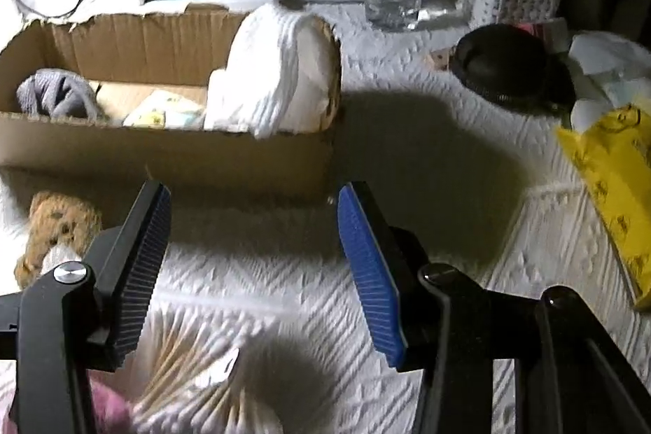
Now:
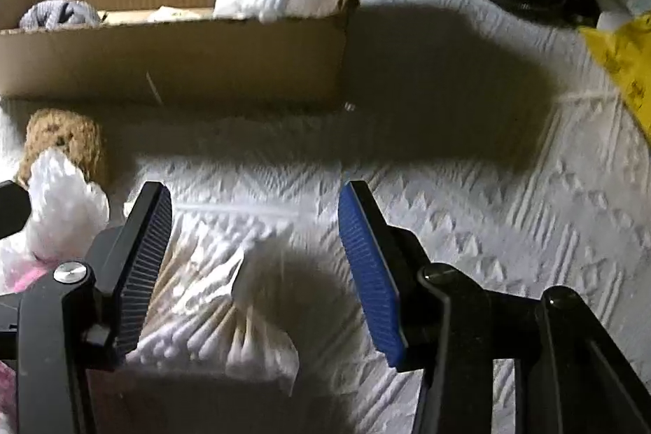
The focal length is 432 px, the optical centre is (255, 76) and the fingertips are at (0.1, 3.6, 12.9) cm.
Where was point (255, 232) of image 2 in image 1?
[246, 328]
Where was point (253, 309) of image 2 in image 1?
[245, 392]
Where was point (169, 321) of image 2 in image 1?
[174, 402]
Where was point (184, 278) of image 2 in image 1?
[186, 366]
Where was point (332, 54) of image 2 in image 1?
[319, 158]
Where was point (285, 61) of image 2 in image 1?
[275, 162]
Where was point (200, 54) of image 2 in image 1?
[195, 153]
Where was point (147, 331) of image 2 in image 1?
[156, 407]
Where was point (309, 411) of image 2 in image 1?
out of view
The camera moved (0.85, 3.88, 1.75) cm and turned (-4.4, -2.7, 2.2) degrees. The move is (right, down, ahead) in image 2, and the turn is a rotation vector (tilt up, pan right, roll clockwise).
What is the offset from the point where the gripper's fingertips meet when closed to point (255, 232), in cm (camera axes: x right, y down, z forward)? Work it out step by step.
Match in image 1: (246, 328)
Lens distortion: too large to triangulate
Depth by eye ≈ 16.1 cm
Right of the camera ≈ 0.0 cm
Down from the camera ≈ 6.1 cm
From the fingertips = (right, down, depth) − fingertips = (0.0, 6.1, 16.1) − (0.1, 3.6, 12.9) = (-0.1, 2.5, 3.2) cm
Would closing now pinch that exact spot? no
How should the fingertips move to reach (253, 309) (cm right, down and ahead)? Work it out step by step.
Match in image 1: (245, 392)
Lens distortion: too large to triangulate
Depth by eye ≈ 14.4 cm
Right of the camera ≈ -0.1 cm
Down from the camera ≈ 8.7 cm
From the fingertips = (right, down, depth) − fingertips = (-0.1, 8.7, 14.4) − (0.1, 3.6, 12.9) = (-0.2, 5.1, 1.5) cm
Would closing now pinch that exact spot? no
